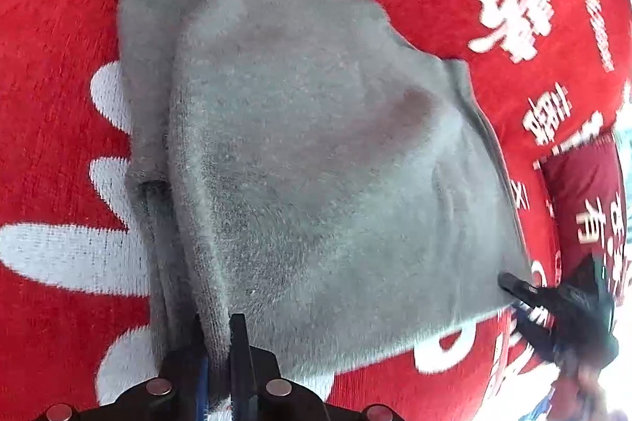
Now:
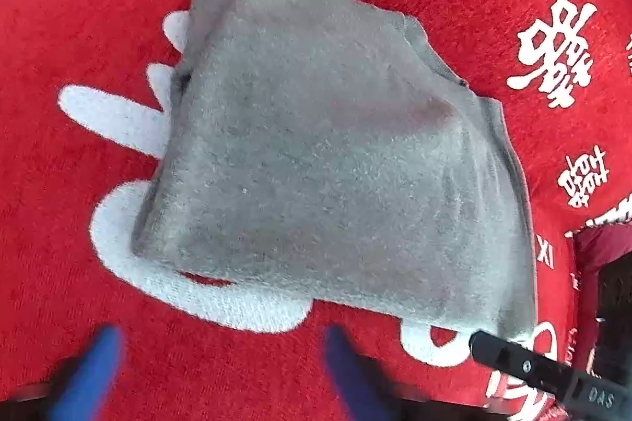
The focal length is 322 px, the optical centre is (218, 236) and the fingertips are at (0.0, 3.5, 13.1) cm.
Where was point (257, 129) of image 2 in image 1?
[254, 216]
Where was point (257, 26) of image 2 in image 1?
[221, 66]
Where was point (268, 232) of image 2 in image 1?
[286, 325]
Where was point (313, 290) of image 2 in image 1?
[339, 365]
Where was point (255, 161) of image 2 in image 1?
[260, 256]
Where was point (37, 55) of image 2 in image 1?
out of view
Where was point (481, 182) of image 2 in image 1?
[462, 163]
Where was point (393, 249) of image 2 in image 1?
[402, 281]
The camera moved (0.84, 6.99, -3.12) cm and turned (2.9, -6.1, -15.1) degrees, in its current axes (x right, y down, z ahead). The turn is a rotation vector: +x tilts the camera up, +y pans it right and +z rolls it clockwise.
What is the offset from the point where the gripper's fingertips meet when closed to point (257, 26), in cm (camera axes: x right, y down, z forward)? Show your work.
Same point in image 1: (221, 66)
Lens distortion: too large to triangulate
Depth ≈ 18.0 cm
Right of the camera ≈ 2.6 cm
Down from the camera ≈ -14.0 cm
From the fingertips = (right, down, depth) - fingertips = (2.6, -14.0, 18.0) - (0.0, 3.5, 13.1) = (2.6, -17.5, 4.9) cm
Between the fingers? no
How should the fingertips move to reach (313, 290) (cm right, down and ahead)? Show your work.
Same point in image 1: (339, 365)
Lens distortion: too large to triangulate
Depth ≈ 16.5 cm
Right of the camera ≈ 5.1 cm
Down from the camera ≈ 2.9 cm
From the fingertips = (right, down, depth) - fingertips = (5.1, 2.9, 16.5) - (0.0, 3.5, 13.1) = (5.1, -0.6, 3.4) cm
Between the fingers? no
